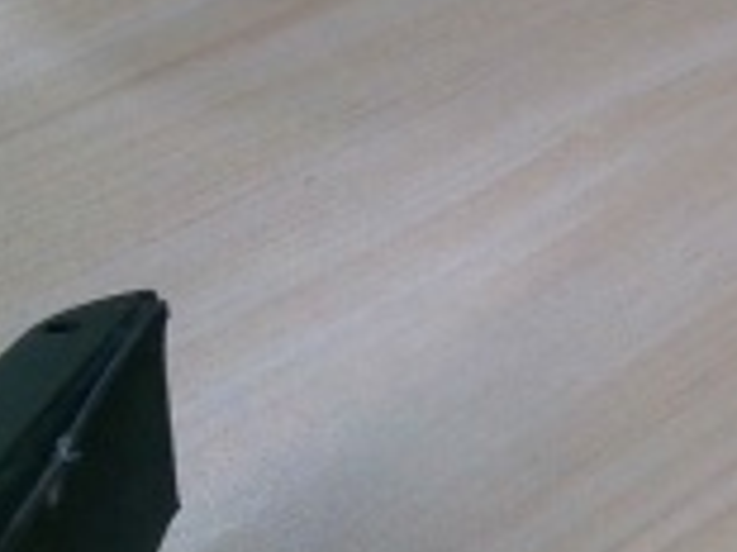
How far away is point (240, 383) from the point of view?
0.149 m

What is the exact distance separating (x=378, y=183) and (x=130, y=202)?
0.039 metres

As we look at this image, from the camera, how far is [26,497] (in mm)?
72

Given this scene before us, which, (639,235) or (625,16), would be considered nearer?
(639,235)

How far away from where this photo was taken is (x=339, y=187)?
0.167 metres

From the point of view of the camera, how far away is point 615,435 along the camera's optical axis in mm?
153

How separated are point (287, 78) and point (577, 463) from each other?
0.080m

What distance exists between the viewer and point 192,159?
0.166m

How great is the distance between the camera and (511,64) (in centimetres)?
18.5

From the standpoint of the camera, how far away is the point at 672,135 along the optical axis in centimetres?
18.3

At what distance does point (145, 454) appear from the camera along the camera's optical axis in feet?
0.310

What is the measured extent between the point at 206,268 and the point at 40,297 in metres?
0.024

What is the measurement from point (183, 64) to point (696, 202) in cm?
9.1

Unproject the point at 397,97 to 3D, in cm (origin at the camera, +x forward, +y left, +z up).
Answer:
(17.8, -0.5, 3.1)

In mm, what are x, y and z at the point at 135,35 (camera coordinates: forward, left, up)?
(176, 39, 40)

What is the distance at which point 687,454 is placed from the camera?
0.503ft

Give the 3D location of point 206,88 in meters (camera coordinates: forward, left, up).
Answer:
(0.173, 0.026, 0.031)

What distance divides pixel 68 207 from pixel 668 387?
0.096 metres
